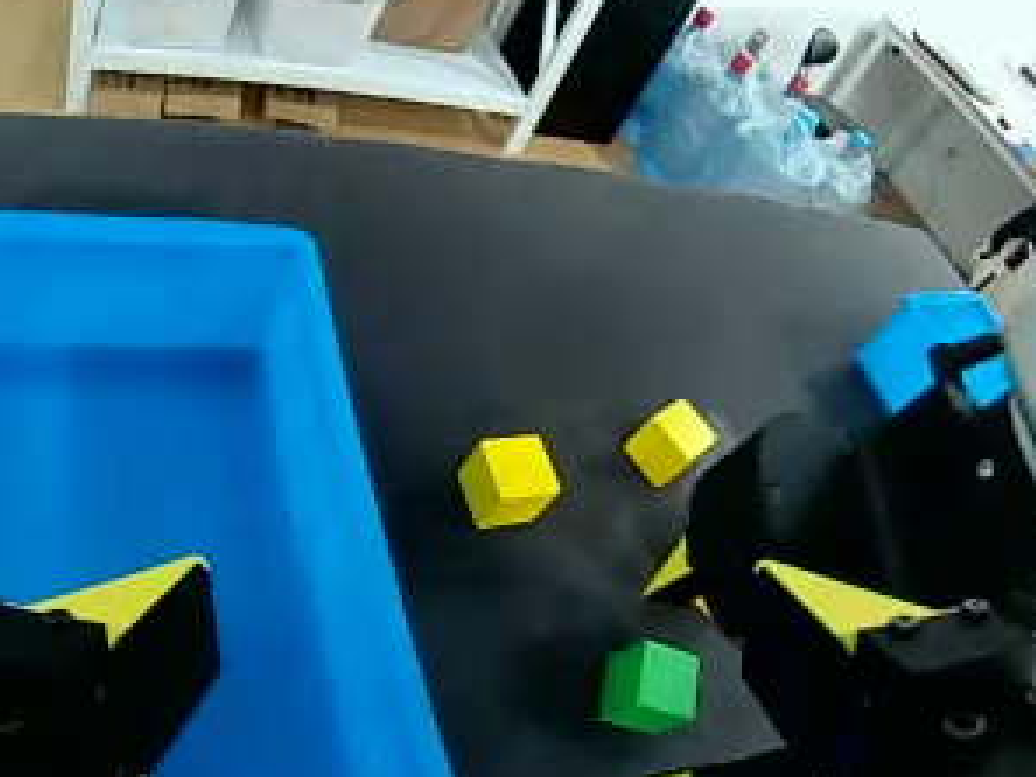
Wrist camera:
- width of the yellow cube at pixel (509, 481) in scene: 40 millimetres
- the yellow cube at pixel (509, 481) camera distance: 306 millimetres
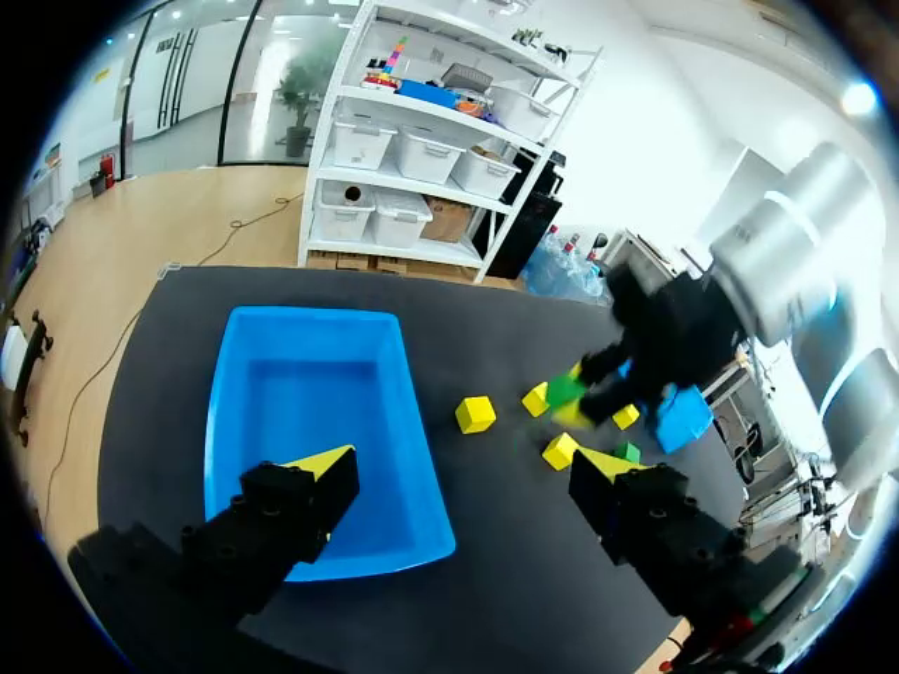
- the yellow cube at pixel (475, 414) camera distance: 306 millimetres
